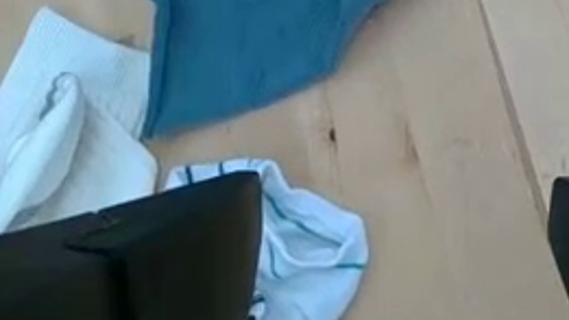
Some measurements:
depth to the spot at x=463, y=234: 28.7 cm
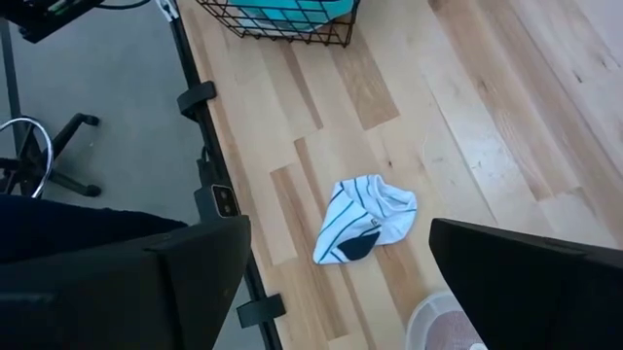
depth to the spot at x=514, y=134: 34.1 cm
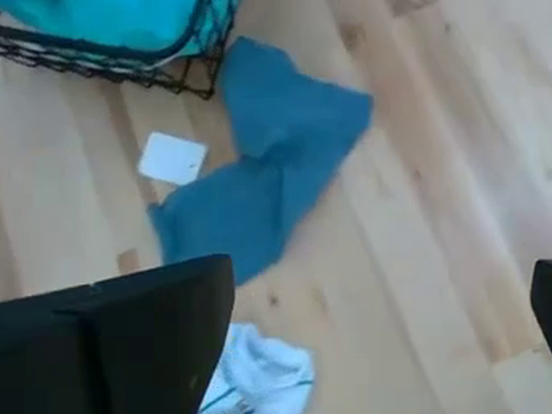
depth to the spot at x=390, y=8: 40.2 cm
